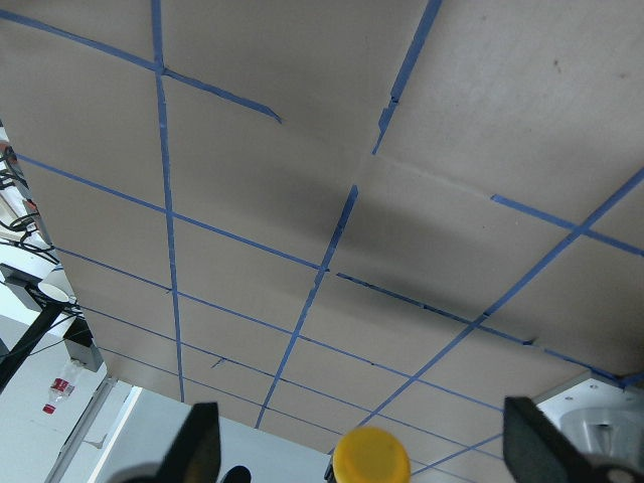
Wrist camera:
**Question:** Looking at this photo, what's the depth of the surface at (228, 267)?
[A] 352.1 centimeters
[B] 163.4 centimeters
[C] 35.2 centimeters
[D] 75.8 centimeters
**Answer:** [D]

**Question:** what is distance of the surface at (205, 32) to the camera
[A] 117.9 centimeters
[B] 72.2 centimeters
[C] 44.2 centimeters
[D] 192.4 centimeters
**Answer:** [C]

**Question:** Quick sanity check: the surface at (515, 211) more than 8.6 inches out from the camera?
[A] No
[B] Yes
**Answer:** [B]

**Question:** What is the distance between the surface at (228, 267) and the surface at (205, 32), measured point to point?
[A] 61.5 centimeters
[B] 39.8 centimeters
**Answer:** [B]

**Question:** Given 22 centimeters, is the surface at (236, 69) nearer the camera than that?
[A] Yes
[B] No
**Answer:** [B]

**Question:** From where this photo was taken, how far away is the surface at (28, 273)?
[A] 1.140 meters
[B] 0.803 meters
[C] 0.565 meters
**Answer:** [A]

